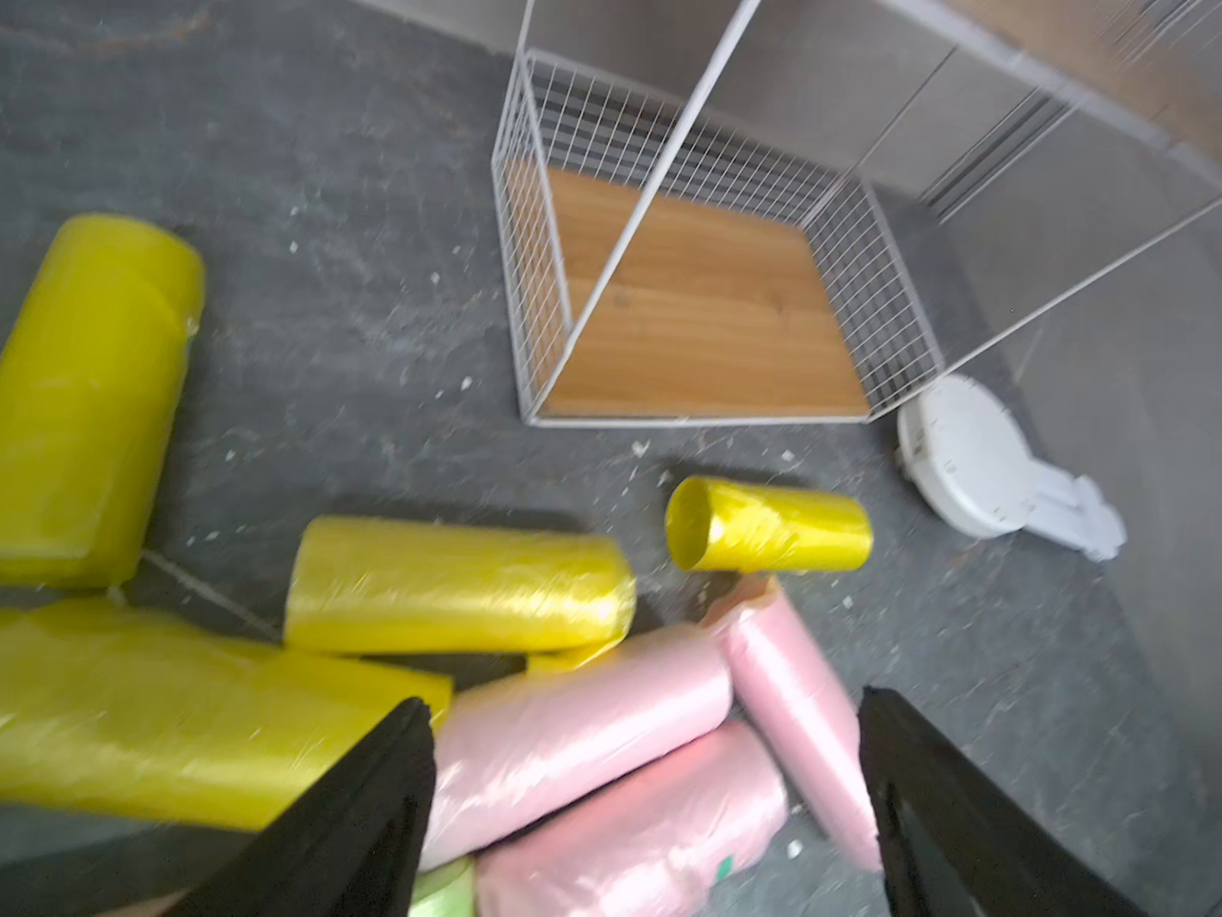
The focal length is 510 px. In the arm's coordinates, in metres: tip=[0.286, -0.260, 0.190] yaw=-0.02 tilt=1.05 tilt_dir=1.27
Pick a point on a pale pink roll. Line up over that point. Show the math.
Pale pink roll: pixel (537, 737)
Spot straight below the gripper: (501, 739)
Error right in the picture ≈ 0.014 m
Error up in the picture ≈ 0.001 m
Picture right, in the arm's axes = (cos(yaw), sin(yaw)) = (cos(-0.02), sin(-0.02)) = (1.000, -0.020)
Picture up, in the arm's axes = (-sin(yaw), cos(yaw)) = (0.020, 1.000)
Move = error right × picture right + error up × picture up = 0.014 × (1.000, -0.020) + 0.001 × (0.020, 1.000) = (0.014, 0.001) m
New position = tip + move = (0.286, -0.260) + (0.014, 0.001) = (0.300, -0.259) m
Distance to move = √(0.014² + 0.001²) = 0.014 m
Lined up already (within 0.02 m)? 0.014 < 0.02, so yes
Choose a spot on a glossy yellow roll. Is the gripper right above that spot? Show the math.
Glossy yellow roll: pixel (88, 704)
Spot straight below the gripper: (501, 739)
Error right in the picture ≈ -0.122 m
Error up in the picture ≈ 0.008 m
Picture right, in the arm's axes = (cos(yaw), sin(yaw)) = (cos(-0.02), sin(-0.02)) = (1.000, -0.020)
Picture up, in the arm's axes = (-sin(yaw), cos(yaw)) = (0.020, 1.000)
Move = error right × picture right + error up × picture up = -0.122 × (1.000, -0.020) + 0.008 × (0.020, 1.000) = (-0.122, 0.010) m
New position = tip + move = (0.286, -0.260) + (-0.122, 0.010) = (0.164, -0.250) m
Distance to move = √((-0.122)² + 0.010²) = 0.122 m
Lined up (within 0.02 m)? 0.122 ≥ 0.02, so no
